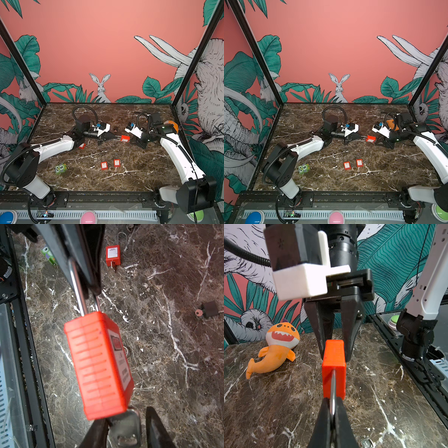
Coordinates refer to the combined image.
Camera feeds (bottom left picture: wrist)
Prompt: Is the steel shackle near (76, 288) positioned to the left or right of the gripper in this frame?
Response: left

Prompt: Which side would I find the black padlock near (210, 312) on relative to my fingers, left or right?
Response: right

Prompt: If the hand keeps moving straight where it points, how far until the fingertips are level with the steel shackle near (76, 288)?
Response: 1.5 centimeters

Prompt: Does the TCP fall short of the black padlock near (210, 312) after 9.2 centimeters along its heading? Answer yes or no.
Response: yes

